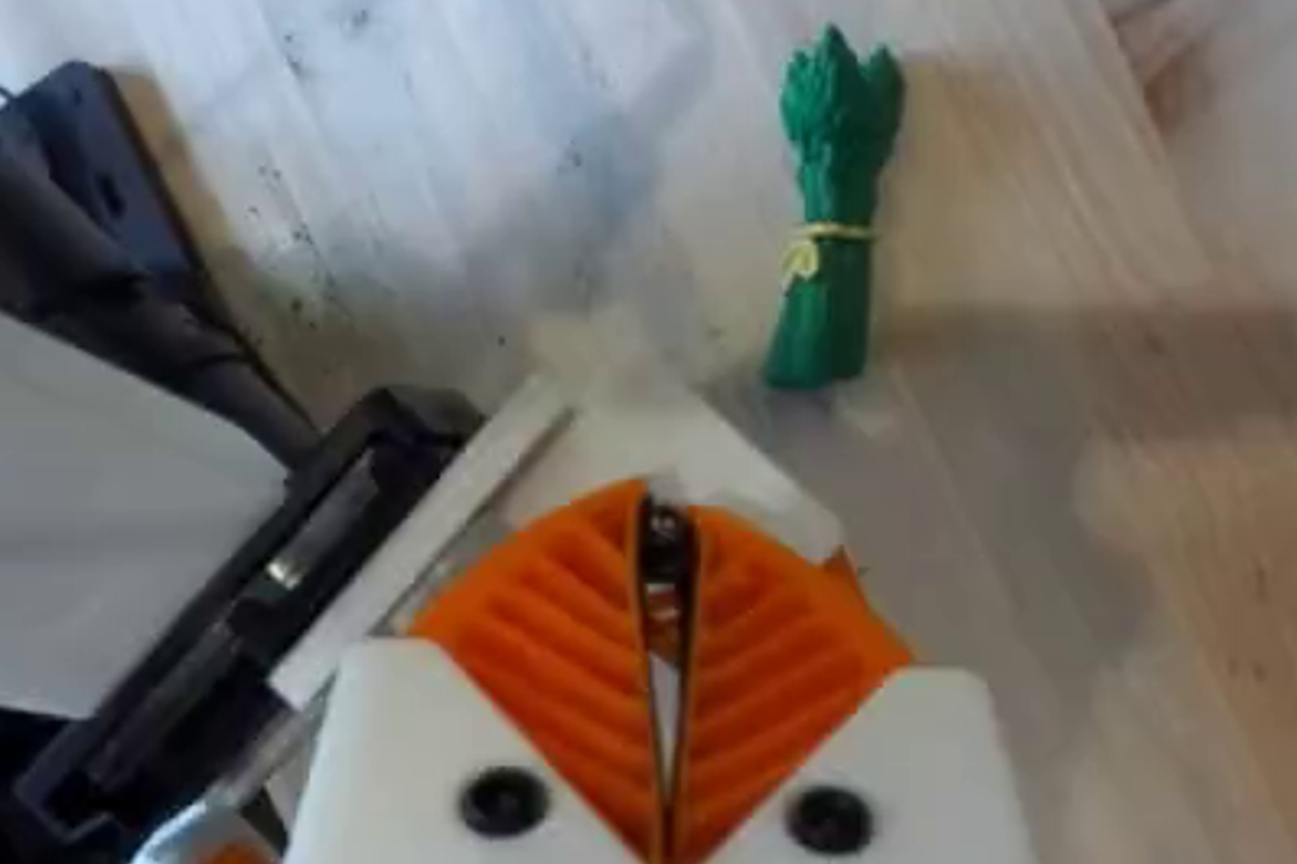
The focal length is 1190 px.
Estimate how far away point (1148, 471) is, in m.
0.35
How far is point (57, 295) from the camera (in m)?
0.22
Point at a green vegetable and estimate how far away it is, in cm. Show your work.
Pixel: (832, 200)
Edges: (824, 385), (844, 37)
Size in the image = √((844 - 824)² + (385 - 37)²) = 349 px
Actual size ≈ 9.8 cm
Depth = focal length × actual size / size in the image = 1190 × 9.8 / 349 = 33.4 cm
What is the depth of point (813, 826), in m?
0.12
